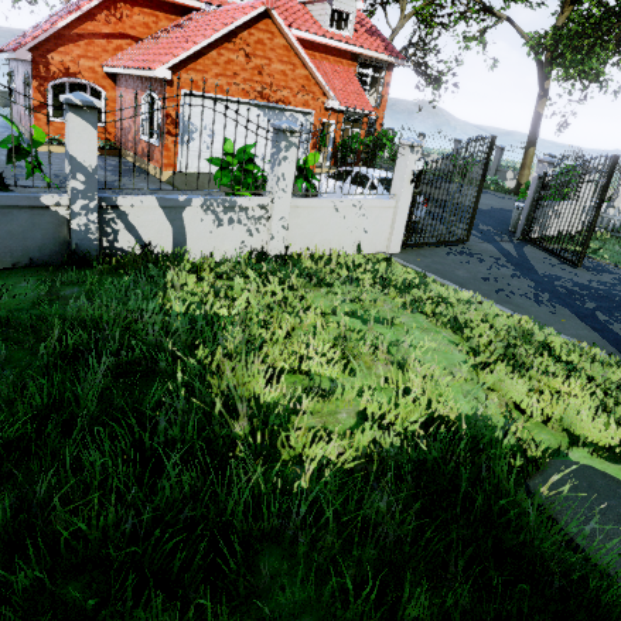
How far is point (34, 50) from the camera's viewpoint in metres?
15.6

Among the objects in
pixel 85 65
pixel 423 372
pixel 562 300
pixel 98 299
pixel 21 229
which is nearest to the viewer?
pixel 423 372

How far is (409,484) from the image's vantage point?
353 centimetres

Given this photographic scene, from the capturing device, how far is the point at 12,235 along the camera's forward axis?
609 cm

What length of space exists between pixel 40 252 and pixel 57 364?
2.83 metres

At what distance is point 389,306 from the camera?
22.4ft

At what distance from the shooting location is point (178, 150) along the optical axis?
14174 mm

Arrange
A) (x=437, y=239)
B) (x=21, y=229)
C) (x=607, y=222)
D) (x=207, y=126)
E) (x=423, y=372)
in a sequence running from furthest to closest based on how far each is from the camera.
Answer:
(x=607, y=222)
(x=207, y=126)
(x=437, y=239)
(x=21, y=229)
(x=423, y=372)

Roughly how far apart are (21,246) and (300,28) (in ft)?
62.0

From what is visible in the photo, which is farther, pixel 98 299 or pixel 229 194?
pixel 229 194

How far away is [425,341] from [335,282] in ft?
7.00

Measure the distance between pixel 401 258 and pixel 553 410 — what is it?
19.0ft

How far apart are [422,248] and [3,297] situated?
354 inches

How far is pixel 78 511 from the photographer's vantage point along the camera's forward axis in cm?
291

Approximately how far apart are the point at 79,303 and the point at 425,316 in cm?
468

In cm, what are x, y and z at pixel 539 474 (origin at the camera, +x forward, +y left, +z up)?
(427, -209, -146)

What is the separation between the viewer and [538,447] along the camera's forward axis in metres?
4.50

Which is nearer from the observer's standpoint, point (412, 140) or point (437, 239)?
point (412, 140)

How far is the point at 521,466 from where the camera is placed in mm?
4337

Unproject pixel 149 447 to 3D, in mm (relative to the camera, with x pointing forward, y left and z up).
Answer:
(3332, 1130, -942)

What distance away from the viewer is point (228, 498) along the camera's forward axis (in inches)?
123

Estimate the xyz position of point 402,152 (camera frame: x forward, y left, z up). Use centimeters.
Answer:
(968, -205, 355)
